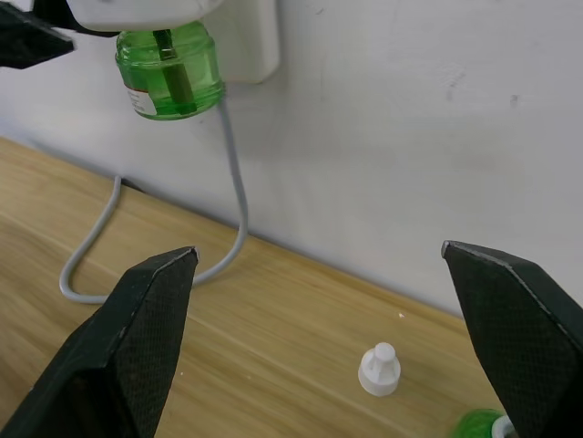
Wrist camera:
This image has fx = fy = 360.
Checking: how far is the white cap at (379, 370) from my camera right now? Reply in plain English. From the viewpoint of this photo, the white cap at (379, 370) is 22.3 cm away.
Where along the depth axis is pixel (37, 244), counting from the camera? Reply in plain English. Looking through the camera, pixel (37, 244) is about 35.3 cm away.
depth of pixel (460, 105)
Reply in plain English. The photo places pixel (460, 105) at a depth of 18.9 cm.
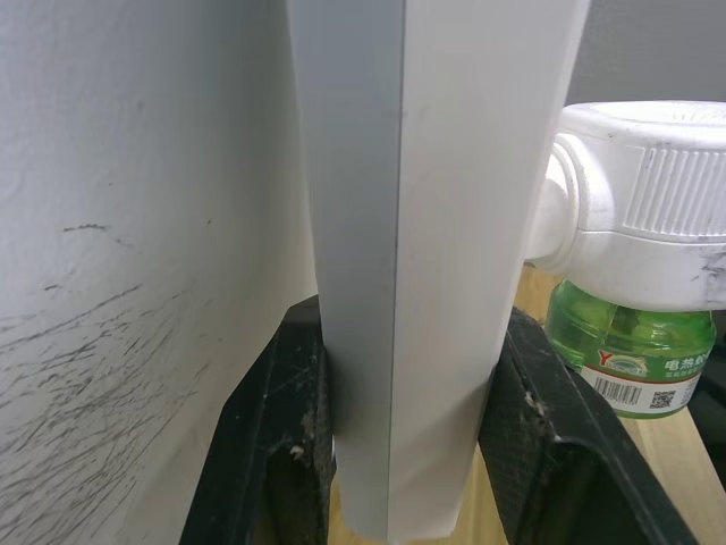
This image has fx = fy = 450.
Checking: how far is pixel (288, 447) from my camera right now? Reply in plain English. From the viewpoint of this photo, pixel (288, 447) is 5.7 cm away.
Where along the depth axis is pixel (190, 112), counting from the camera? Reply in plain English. Looking through the camera, pixel (190, 112) is about 7.4 cm away.
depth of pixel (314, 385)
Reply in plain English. The photo places pixel (314, 385) at a depth of 6.3 cm.
